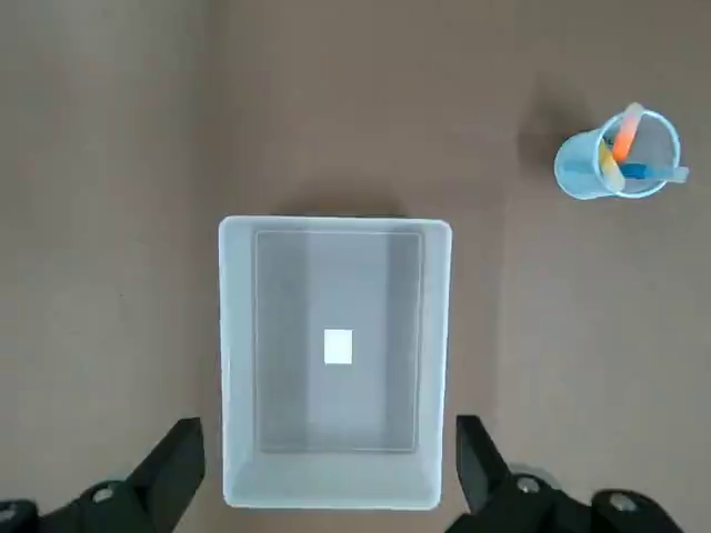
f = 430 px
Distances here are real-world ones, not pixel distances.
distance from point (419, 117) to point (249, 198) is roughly 23.3 cm
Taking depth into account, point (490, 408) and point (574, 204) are 28.3 cm apart.
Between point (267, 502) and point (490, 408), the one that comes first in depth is point (267, 502).
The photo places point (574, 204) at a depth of 53.9 cm.
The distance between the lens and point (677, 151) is 43.6 cm.
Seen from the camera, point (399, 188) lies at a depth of 53.6 cm.
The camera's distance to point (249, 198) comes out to 53.6 cm.
